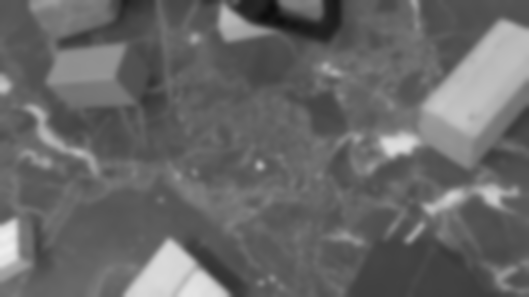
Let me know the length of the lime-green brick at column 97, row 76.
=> 0.071 m
